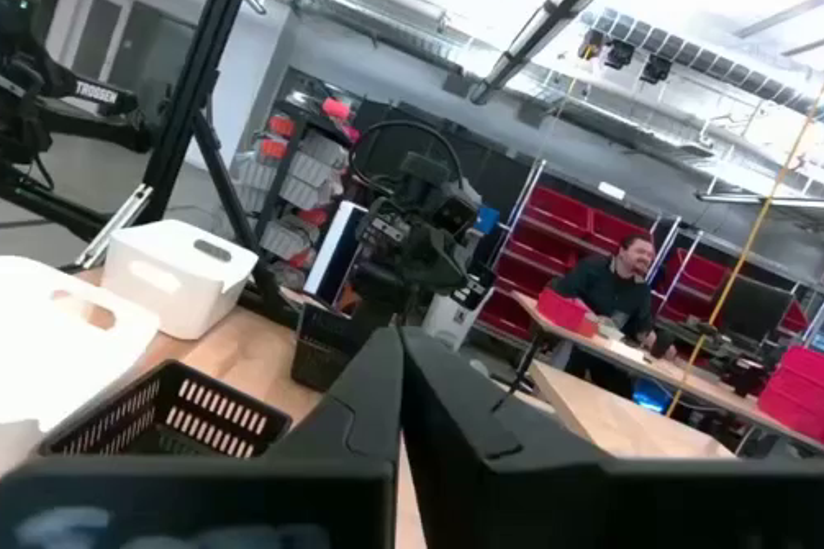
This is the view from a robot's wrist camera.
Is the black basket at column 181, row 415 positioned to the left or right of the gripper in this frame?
It's left for the black basket at column 181, row 415.
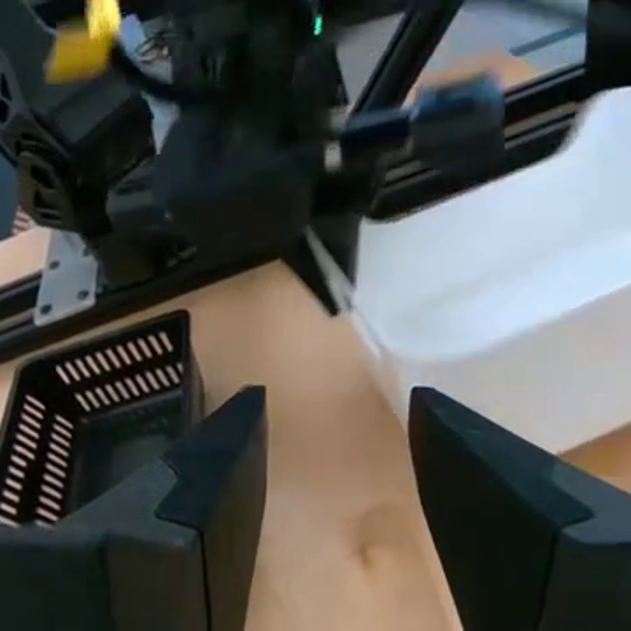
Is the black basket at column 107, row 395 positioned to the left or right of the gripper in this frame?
It's left for the black basket at column 107, row 395.
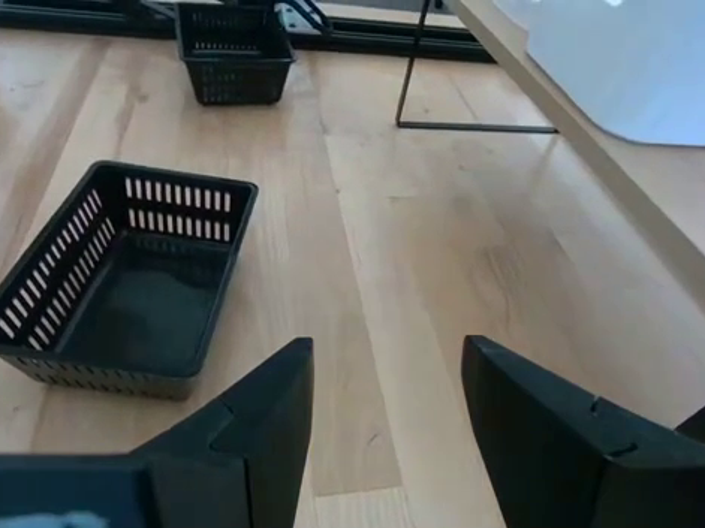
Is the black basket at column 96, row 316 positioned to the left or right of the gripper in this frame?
It's left for the black basket at column 96, row 316.
